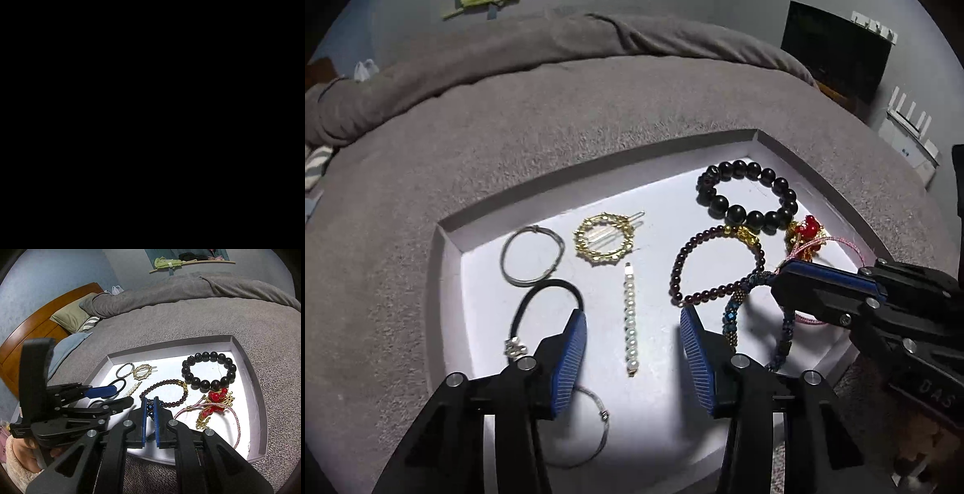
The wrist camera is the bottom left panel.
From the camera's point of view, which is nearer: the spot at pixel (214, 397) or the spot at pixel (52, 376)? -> The spot at pixel (214, 397).
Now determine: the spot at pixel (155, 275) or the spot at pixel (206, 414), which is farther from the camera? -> The spot at pixel (155, 275).
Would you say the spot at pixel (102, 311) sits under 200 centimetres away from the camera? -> Yes.
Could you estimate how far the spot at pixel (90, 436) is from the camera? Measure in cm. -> 6 centimetres.
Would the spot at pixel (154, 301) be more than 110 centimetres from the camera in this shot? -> No.
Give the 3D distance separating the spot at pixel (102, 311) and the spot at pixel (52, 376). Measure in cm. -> 68 centimetres.
